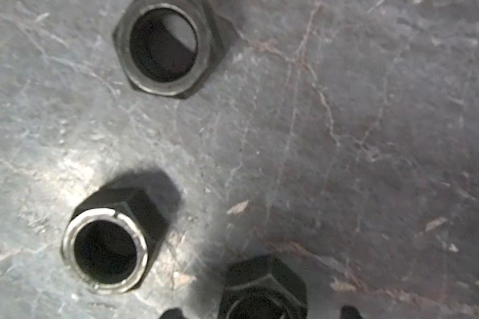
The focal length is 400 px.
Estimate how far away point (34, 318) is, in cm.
11.0
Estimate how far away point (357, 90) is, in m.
0.095
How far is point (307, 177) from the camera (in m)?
0.099
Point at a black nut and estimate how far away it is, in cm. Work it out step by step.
Location: (262, 314)
Edge pixels: (221, 302), (305, 317)
Apparent span = √((305 − 221)² + (317 − 302)²) = 85 px
Real span ≈ 2.0 cm
Depth = focal length × real span / apparent span = 400 × 2.0 / 85 = 9.4 cm
